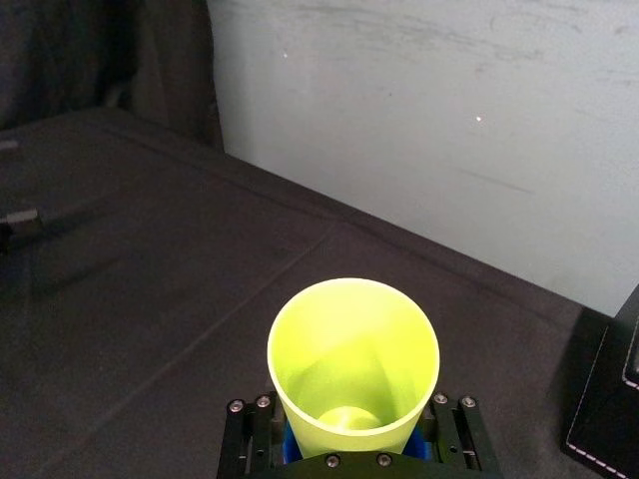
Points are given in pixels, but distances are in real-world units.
* **distance between point x=357, y=301 and point x=221, y=103:** 0.933 meters
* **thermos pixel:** not found
* **yellow-green cup in view:** true
